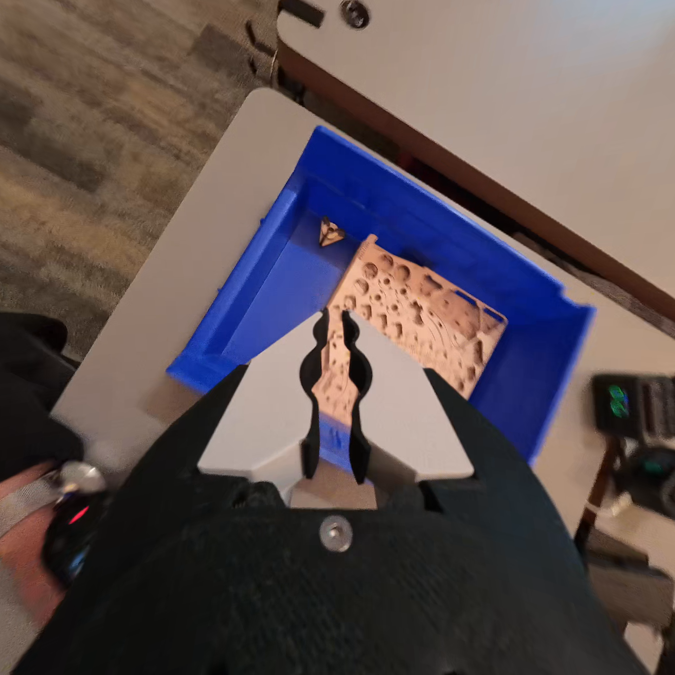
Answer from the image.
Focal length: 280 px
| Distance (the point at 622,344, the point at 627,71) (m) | 0.350 |
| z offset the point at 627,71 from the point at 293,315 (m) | 0.060 |
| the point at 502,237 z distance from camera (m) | 0.351 |
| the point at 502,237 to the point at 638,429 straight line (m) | 0.261 |
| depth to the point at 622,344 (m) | 0.372 |
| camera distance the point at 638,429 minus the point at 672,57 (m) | -0.066 |
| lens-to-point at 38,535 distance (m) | 0.199 |
